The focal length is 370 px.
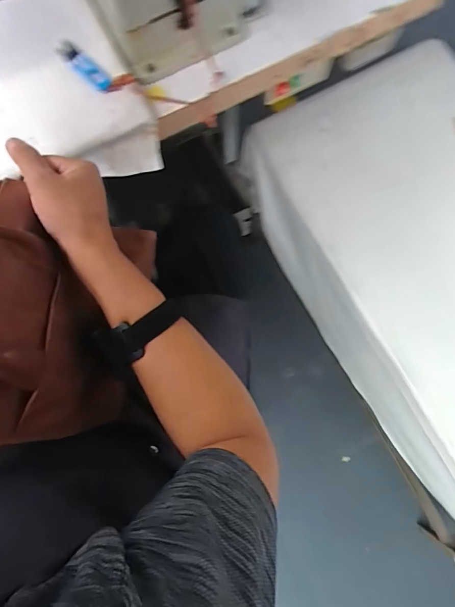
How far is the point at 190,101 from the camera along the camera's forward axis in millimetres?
497

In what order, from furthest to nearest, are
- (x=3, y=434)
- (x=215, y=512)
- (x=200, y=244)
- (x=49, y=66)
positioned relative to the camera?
(x=200, y=244) → (x=49, y=66) → (x=3, y=434) → (x=215, y=512)

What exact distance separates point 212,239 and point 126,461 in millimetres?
411

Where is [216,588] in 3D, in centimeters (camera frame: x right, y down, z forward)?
(-0.5, 13.8, 18.0)

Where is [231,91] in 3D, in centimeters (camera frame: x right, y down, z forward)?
(0.6, -29.1, 51.0)

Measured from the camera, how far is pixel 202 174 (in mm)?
955

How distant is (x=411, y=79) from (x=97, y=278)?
2.444 feet

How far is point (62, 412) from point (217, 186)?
74.7 cm

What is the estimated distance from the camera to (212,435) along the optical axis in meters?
0.323

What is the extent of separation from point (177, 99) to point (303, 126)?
32.1 cm

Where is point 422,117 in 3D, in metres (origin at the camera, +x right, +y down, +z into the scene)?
(0.371, -0.354, 0.709)

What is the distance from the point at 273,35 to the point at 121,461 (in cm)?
60.7

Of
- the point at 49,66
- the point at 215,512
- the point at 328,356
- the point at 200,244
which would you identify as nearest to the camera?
the point at 215,512

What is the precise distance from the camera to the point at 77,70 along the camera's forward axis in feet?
1.563

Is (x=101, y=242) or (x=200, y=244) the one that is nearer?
(x=101, y=242)

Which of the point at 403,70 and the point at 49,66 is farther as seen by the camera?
the point at 403,70

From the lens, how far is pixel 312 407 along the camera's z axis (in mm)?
1175

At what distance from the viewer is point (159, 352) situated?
0.340m

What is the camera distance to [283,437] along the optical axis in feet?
4.025

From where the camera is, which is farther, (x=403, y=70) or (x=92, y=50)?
(x=403, y=70)

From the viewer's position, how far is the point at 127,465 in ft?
1.225

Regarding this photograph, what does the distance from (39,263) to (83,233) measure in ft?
0.157

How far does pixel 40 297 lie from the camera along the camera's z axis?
0.341 metres
